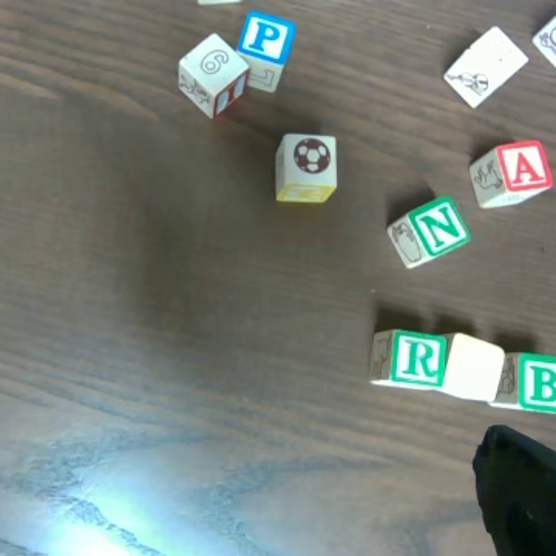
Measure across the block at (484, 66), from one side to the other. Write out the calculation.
Real span ≈ 3.0 cm
Opposite edges: (468, 48), (501, 85)
Span in pixels = √((501 - 468)² + (85 - 48)²) = 50 px
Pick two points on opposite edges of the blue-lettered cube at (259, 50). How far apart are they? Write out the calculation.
Real span ≈ 3.0 cm
Opposite edges: (238, 44), (287, 59)
Span in pixels = √((287 - 238)² + (59 - 44)²) = 51 px
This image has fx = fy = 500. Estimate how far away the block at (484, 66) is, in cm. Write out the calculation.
Distance = focal length · real span / span in pixels = 500 · 3.0 / 50 = 30.0 cm
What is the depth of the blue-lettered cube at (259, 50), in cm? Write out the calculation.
Distance = focal length · real span / span in pixels = 500 · 3.0 / 51 = 29.4 cm
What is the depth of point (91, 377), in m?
0.280
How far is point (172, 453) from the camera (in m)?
0.276
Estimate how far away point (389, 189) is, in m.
0.316
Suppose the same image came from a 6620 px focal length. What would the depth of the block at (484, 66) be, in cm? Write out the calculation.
Distance = focal length · real span / span in pixels = 6620 · 3.0 / 50 = 397.2 cm
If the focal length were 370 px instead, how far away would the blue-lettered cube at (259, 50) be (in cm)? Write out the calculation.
Distance = focal length · real span / span in pixels = 370 · 3.0 / 51 = 21.8 cm
